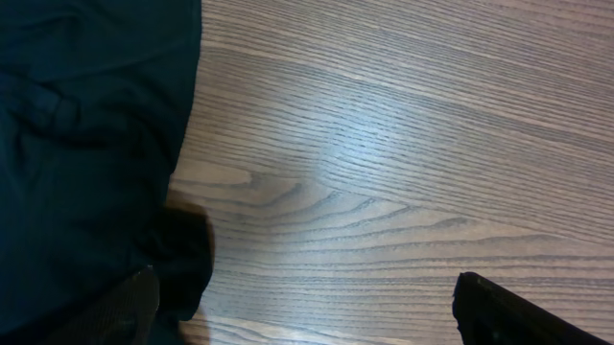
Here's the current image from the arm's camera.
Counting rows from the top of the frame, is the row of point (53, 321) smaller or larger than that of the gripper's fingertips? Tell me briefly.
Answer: The row number is larger for point (53, 321).
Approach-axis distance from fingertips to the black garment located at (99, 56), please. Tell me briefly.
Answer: The black garment located at (99, 56) is 15.1 cm ahead.
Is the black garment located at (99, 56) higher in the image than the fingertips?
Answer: Yes.
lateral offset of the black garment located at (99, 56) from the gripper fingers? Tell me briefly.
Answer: About 14.1 cm to the left.
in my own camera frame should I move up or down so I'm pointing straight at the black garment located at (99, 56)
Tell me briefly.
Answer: It has to go up to point at the black garment located at (99, 56).
